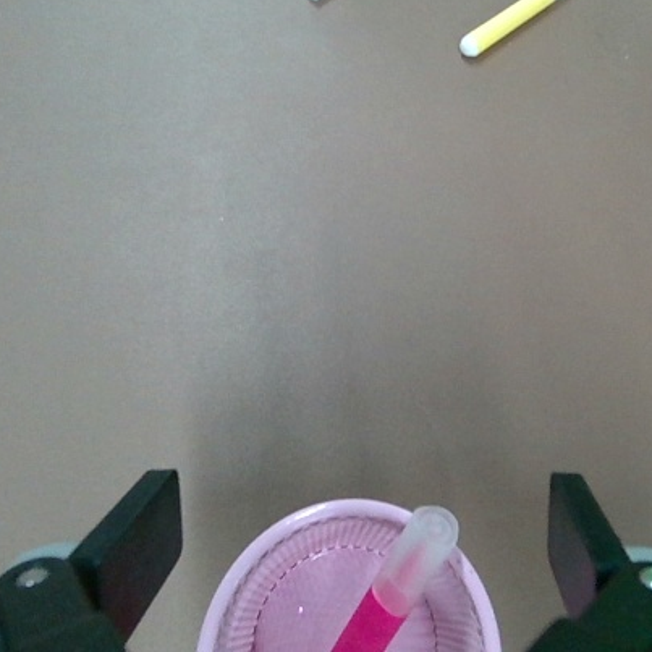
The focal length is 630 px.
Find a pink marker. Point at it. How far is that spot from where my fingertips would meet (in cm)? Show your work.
Where the fingertips would meet: at (364, 507), depth ≈ 16.4 cm
Pink marker: at (426, 542), depth ≈ 19.0 cm
Ahead = object depth - fingertip depth = 19.0 - 16.4 = 2.6 cm
Right of the fingertips ≈ 1.7 cm
Down from the fingertips ≈ 2.0 cm
Distance = sqrt(ahead^2 + right^2 + down^2) = sqrt(2.6^2 + 1.7^2 + 2.0^2) = 3.7 cm
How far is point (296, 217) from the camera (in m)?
0.368
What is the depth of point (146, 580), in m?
0.132
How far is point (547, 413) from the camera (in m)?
0.325
